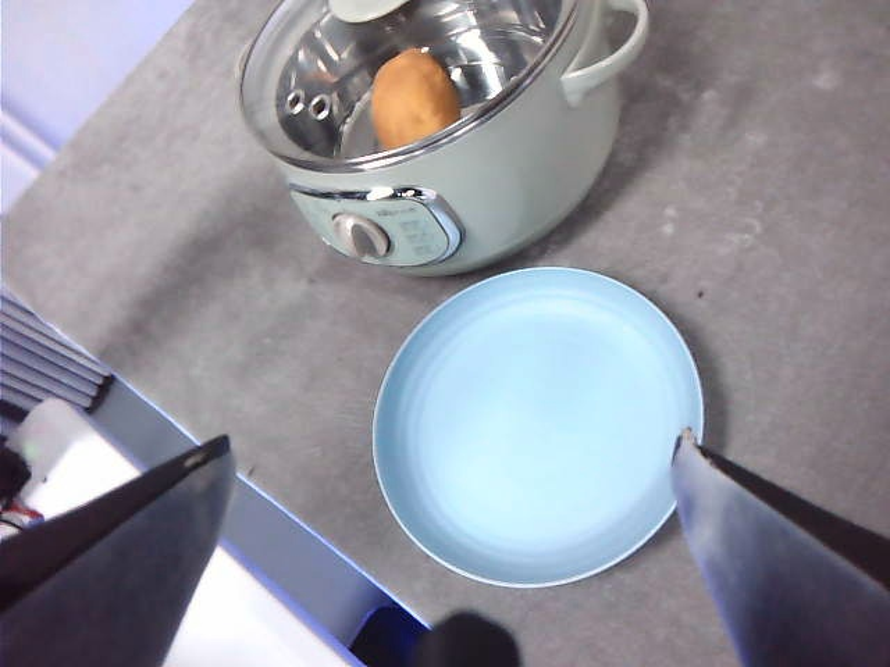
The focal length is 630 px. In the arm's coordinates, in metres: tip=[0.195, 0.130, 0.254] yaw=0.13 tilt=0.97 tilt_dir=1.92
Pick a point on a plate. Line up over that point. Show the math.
Plate: at (536, 403)
Where the gripper would land: (595, 620)
Offset right in the image: about -0.021 m
Offset up in the image: about 0.124 m
Image right, in the arm's axes = (cos(yaw), sin(yaw)) = (cos(0.13), sin(0.13)) = (0.992, 0.130)
Image up, in the arm's axes = (-sin(yaw), cos(yaw)) = (-0.130, 0.992)
Move = offset right * image right + offset up * image up = -0.021 * (0.992, 0.130) + 0.124 * (-0.130, 0.992) = (-0.037, 0.120) m
Target = tip + move = (0.195, 0.130) + (-0.037, 0.120) = (0.158, 0.250) m
Distance to move = sqrt((-0.037)^2 + 0.120^2) = 0.126 m
Lined up to begin with (within 0.02 m)? 0.126 >= 0.02, so no
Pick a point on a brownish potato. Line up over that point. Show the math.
Brownish potato: at (415, 103)
Where the gripper would land: (595, 620)
Offset right in the image: about -0.072 m
Offset up in the image: about 0.306 m
Image right, in the arm's axes = (cos(yaw), sin(yaw)) = (cos(0.13), sin(0.13)) = (0.992, 0.130)
Image up, in the arm's axes = (-sin(yaw), cos(yaw)) = (-0.130, 0.992)
Move = offset right * image right + offset up * image up = -0.072 * (0.992, 0.130) + 0.306 * (-0.130, 0.992) = (-0.111, 0.294) m
Target = tip + move = (0.195, 0.130) + (-0.111, 0.294) = (0.084, 0.424) m
Distance to move = sqrt((-0.111)^2 + 0.294^2) = 0.314 m
Lined up to begin with (within 0.02 m)? 0.314 >= 0.02, so no
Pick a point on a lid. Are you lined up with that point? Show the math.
Lid: at (313, 63)
Where the gripper would land: (595, 620)
Offset right in the image: about -0.155 m
Offset up in the image: about 0.379 m
Image right, in the arm's axes = (cos(yaw), sin(yaw)) = (cos(0.13), sin(0.13)) = (0.992, 0.130)
Image up, in the arm's axes = (-sin(yaw), cos(yaw)) = (-0.130, 0.992)
Move = offset right * image right + offset up * image up = -0.155 * (0.992, 0.130) + 0.379 * (-0.130, 0.992) = (-0.203, 0.356) m
Target = tip + move = (0.195, 0.130) + (-0.203, 0.356) = (-0.008, 0.486) m
Distance to move = sqrt((-0.203)^2 + 0.356^2) = 0.410 m
Lined up (within 0.02 m)? 0.410 >= 0.02, so no
